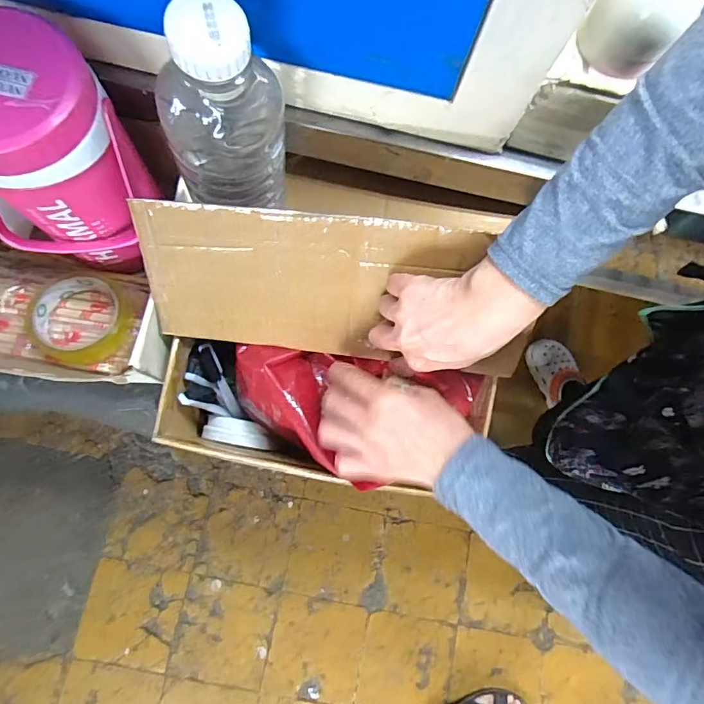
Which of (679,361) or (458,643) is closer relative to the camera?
(679,361)

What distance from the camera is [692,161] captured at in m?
0.251

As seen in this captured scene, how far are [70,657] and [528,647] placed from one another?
40.44 inches

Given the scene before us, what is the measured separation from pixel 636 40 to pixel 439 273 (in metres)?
0.210

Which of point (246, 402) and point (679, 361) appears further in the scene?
point (679, 361)

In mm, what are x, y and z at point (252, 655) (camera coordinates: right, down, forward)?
(-224, 681, 1061)

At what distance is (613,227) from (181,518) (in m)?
1.100

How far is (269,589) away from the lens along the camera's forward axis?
108.4 cm

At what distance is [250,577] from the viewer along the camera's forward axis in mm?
1085

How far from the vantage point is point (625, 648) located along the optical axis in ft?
0.894

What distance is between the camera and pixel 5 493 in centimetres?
106.6

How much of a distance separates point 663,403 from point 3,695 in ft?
4.480

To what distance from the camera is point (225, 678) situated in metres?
1.046

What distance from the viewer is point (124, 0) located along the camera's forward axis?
0.343 meters

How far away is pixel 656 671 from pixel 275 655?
39.55 inches

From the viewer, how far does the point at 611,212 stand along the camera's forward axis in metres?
0.273

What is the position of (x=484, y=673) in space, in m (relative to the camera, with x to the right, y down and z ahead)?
(0.305, 0.739, 1.088)

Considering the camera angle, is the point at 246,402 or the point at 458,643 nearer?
the point at 246,402

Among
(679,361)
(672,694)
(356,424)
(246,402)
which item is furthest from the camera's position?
(679,361)

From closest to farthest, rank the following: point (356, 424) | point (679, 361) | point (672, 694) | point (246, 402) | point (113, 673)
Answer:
point (672, 694), point (356, 424), point (246, 402), point (679, 361), point (113, 673)

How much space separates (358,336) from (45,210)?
28.2 cm

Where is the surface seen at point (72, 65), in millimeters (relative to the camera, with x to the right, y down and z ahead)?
(-199, -204, 337)

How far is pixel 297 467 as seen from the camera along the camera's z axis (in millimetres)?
454
